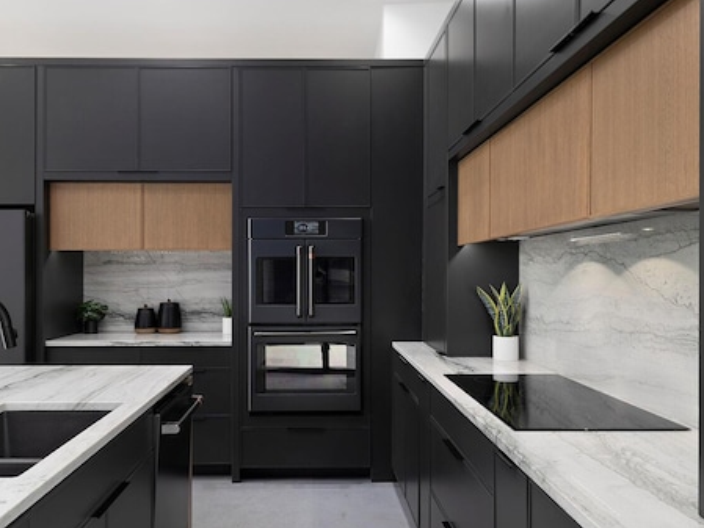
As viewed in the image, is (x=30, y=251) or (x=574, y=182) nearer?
(x=574, y=182)

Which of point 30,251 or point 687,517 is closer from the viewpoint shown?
point 687,517

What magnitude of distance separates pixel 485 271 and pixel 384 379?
110cm

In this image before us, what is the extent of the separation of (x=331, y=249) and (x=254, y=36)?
1789mm

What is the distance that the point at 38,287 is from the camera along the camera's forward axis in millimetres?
3776

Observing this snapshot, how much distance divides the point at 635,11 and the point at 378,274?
2647 mm

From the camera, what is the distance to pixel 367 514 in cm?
334

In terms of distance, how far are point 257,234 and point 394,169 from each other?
0.97 meters

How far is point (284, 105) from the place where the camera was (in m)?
3.92

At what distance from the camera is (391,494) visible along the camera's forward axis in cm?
367

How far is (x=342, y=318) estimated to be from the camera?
152 inches

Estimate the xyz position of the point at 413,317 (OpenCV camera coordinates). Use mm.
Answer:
(390, 344, 3928)

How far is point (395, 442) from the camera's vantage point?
367cm

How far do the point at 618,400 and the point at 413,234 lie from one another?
6.65 ft

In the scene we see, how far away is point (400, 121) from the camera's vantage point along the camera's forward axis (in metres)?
3.98

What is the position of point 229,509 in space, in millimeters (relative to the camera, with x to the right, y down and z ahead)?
(-692, 1392, 3373)

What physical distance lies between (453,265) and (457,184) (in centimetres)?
43

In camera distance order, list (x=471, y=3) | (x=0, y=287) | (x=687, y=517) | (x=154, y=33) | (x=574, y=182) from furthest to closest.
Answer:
1. (x=154, y=33)
2. (x=0, y=287)
3. (x=471, y=3)
4. (x=574, y=182)
5. (x=687, y=517)

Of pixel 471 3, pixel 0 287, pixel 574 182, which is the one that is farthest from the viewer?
pixel 0 287

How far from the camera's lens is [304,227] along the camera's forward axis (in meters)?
3.85

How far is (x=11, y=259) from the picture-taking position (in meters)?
3.65

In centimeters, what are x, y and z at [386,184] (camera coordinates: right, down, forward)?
(22, -51, 395)
